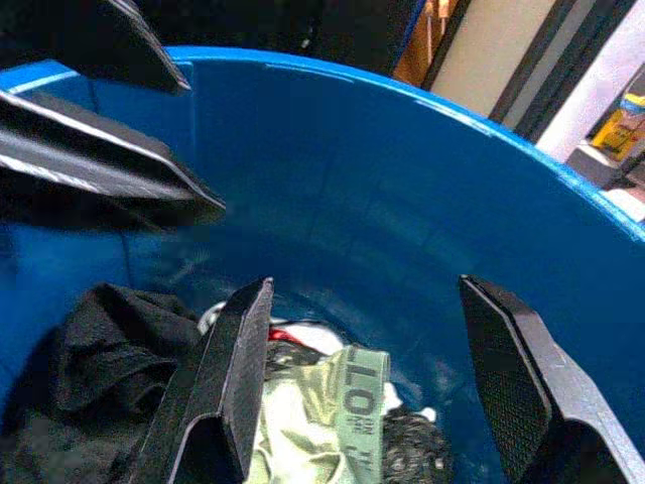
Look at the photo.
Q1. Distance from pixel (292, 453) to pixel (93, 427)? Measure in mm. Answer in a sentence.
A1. A straight line from pixel (93, 427) to pixel (292, 453) would be 103 millimeters long.

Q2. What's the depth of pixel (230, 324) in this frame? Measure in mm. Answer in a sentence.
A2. In camera coordinates, pixel (230, 324) has a depth of 86 millimeters.

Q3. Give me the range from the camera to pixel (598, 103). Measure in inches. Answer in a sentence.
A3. The z-distance from the camera to pixel (598, 103) is 40 inches.

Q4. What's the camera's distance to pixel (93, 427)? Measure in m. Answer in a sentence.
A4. Measured from the camera, pixel (93, 427) is 0.19 meters away.

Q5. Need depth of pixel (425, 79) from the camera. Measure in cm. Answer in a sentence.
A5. The depth of pixel (425, 79) is 122 centimeters.

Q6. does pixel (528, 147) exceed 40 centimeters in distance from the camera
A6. no

